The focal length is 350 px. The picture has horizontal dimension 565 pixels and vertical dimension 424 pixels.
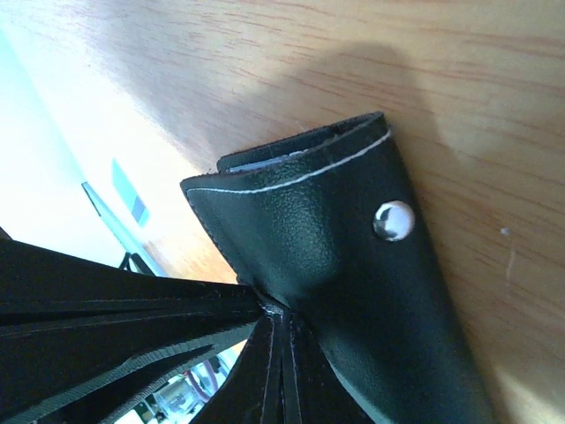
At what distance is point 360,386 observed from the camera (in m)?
0.080

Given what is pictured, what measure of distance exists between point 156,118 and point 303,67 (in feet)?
0.326

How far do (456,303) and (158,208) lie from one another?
0.691 ft

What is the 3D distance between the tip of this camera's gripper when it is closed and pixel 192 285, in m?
0.029

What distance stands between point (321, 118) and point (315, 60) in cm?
1.2

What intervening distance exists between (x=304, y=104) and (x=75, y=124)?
340 millimetres

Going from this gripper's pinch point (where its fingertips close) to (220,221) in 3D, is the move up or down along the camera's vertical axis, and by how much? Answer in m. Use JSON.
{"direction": "up", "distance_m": 0.031}

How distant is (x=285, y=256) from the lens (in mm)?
73

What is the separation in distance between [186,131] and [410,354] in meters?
0.104

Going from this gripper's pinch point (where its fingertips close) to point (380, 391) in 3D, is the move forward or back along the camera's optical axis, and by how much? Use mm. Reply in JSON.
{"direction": "back", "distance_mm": 20}

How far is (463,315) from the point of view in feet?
0.228

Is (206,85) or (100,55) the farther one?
(100,55)

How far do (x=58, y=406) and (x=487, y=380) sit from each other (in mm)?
93

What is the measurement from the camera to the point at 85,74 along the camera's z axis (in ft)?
0.669

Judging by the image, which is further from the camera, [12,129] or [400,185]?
[12,129]

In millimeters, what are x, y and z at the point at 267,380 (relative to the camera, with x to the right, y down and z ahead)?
(-2, 31, 63)

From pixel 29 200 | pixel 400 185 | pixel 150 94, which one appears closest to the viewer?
pixel 400 185

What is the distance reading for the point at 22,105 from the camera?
50.5cm

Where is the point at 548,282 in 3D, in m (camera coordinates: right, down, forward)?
(0.041, 0.011, 0.052)

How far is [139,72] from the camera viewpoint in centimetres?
13.6

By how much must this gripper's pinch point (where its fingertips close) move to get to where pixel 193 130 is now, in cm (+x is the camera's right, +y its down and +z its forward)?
(-3.1, -6.2, 2.9)

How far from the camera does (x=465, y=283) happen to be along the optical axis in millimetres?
65

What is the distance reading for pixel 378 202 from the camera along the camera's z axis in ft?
0.183

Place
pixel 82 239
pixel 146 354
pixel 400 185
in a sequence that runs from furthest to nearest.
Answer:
pixel 82 239
pixel 146 354
pixel 400 185

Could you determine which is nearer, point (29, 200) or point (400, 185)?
point (400, 185)

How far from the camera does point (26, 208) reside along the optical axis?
1.888 ft

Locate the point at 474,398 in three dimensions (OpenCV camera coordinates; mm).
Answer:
(40, 39, 71)
